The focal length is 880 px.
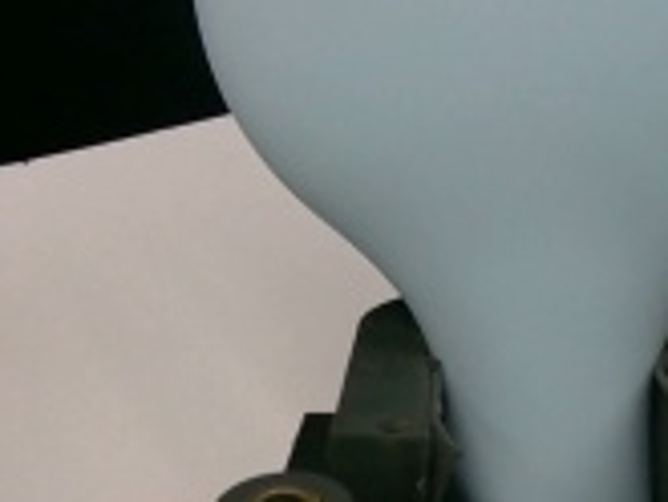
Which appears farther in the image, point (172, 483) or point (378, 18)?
point (172, 483)

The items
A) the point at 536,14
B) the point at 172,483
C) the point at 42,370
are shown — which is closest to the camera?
the point at 536,14

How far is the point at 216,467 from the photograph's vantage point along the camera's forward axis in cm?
32.8

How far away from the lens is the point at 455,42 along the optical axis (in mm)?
71

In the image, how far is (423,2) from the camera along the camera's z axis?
0.233 ft

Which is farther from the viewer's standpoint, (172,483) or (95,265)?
(95,265)

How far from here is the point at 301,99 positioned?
77 millimetres

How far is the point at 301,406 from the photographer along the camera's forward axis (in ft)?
1.159

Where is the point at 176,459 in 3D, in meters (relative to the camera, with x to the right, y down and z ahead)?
(-0.057, 0.077, 0.331)

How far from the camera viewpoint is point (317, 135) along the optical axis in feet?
0.253

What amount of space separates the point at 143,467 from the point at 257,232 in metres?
0.157

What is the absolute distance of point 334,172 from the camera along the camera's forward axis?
0.257ft

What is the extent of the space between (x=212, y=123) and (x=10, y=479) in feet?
0.904

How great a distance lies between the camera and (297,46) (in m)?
0.076

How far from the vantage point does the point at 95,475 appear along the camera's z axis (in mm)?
325

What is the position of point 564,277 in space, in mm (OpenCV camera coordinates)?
(21, 2, 76)

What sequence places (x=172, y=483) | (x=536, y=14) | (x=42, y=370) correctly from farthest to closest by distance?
(x=42, y=370) → (x=172, y=483) → (x=536, y=14)

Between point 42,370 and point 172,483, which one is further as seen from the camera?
point 42,370

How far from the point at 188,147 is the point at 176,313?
0.150 m

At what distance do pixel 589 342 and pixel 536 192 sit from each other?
0.048 feet

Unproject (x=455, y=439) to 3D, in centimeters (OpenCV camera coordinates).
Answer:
(1.2, 1.8, 8.4)

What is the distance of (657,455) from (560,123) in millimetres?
34
